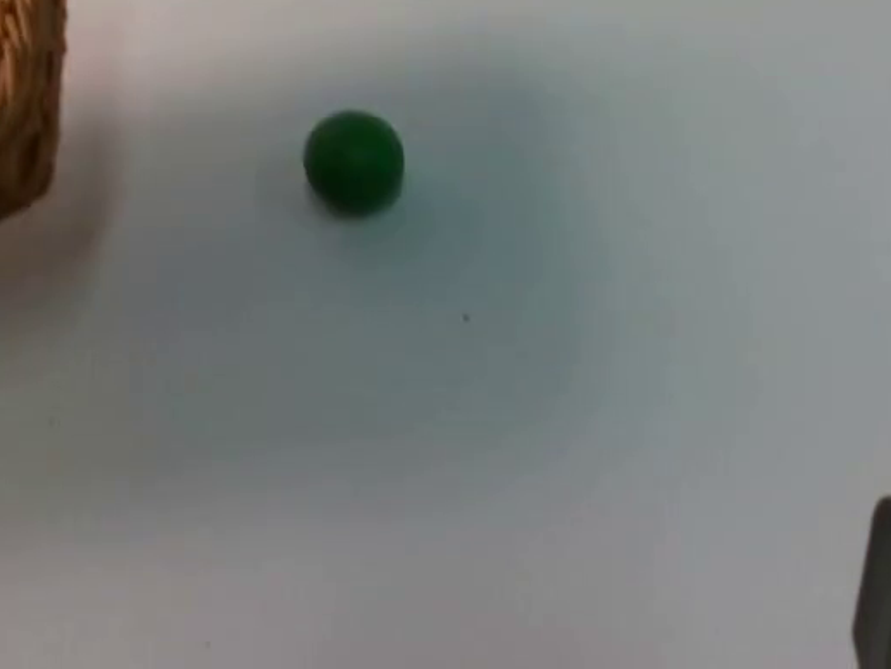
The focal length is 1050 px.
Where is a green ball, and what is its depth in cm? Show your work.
Position in the image: (354, 150)
Edge pixels: (354, 112), (354, 214)
Span in the image = 214 - 112 = 102 px
Actual span ≈ 4.4 cm
Depth = focal length * actual span / span in the image = 1050 * 4.4 / 102 = 45.3 cm
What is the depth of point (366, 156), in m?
0.44
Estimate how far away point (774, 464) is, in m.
0.39
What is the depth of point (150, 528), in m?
0.39
